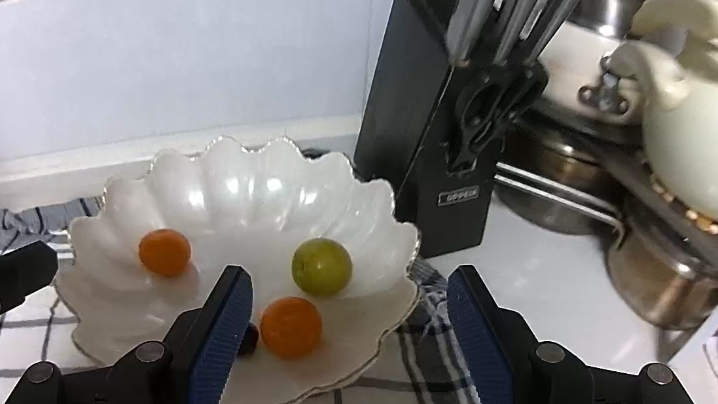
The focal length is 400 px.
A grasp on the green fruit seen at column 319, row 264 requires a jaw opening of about 5 centimeters.
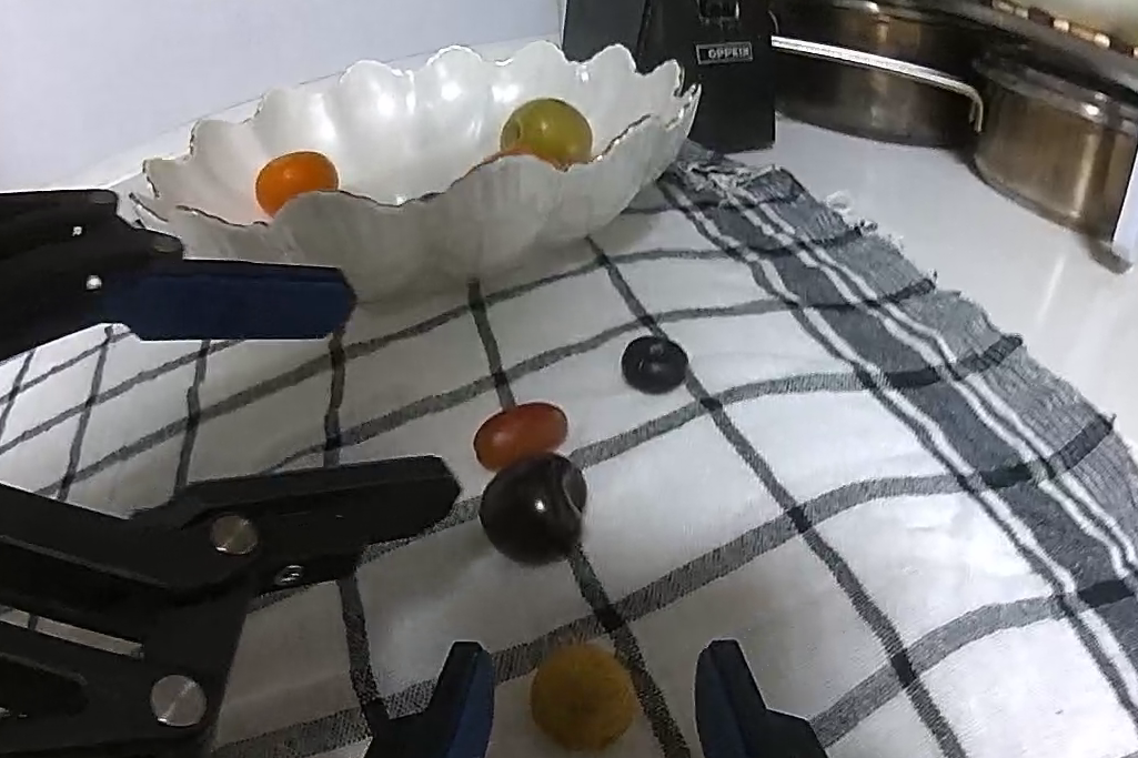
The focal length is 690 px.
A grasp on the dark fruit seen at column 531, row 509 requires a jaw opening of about 3 centimeters.
